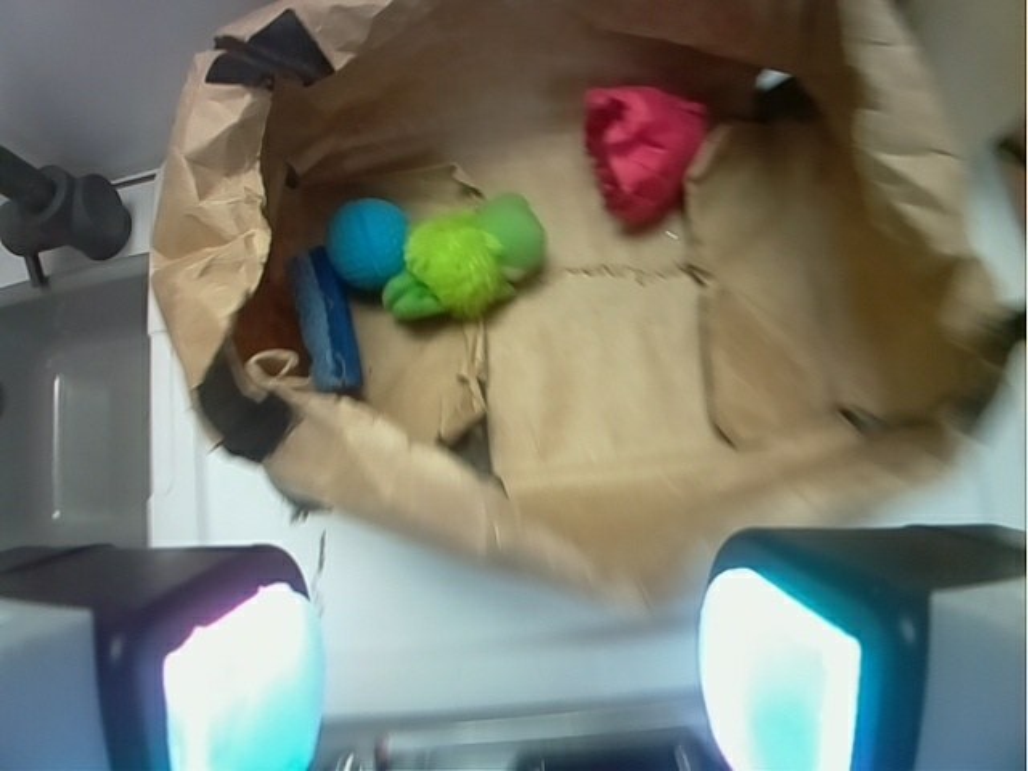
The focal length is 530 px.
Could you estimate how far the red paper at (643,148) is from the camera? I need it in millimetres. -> 216
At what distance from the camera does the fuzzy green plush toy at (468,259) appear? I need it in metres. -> 0.222
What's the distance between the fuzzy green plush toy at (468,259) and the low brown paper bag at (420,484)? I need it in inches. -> 5.0
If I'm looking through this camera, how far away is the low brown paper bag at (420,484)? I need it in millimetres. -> 121
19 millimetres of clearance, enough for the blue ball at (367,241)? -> nope
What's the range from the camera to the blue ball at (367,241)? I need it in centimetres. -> 22.6
